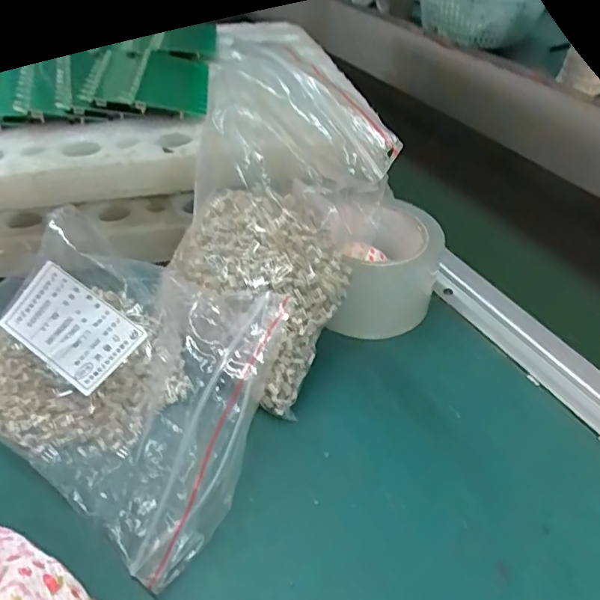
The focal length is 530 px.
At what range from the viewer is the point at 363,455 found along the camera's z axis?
31.2 centimetres

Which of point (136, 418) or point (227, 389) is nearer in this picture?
point (227, 389)

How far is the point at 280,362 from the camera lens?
1.065ft

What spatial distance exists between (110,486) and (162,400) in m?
0.062

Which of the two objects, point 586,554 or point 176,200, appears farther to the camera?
point 176,200

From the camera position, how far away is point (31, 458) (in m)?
0.307

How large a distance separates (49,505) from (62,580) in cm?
7.8

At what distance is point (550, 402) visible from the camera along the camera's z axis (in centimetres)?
35.3

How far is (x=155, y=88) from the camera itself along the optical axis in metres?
0.436

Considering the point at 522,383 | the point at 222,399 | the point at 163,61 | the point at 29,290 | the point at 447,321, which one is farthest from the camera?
the point at 163,61

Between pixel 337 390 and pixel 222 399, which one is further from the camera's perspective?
pixel 337 390

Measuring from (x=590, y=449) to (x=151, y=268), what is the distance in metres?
0.300

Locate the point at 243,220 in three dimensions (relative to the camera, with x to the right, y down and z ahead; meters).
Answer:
(-0.038, -0.053, 0.352)

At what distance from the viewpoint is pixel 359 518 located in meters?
0.285

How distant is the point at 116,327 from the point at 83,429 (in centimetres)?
6.4

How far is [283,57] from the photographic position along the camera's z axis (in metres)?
0.312

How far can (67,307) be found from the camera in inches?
12.88

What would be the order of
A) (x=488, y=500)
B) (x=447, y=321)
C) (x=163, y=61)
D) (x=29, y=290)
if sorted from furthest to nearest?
(x=163, y=61) > (x=447, y=321) > (x=29, y=290) > (x=488, y=500)

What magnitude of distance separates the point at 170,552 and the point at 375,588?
0.103 m

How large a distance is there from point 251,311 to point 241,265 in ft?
0.129

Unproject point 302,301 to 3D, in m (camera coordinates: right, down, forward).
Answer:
(0.002, 0.001, 0.328)

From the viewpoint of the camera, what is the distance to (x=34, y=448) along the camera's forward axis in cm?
31.0

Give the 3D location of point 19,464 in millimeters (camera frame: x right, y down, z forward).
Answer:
(-162, 95, 303)
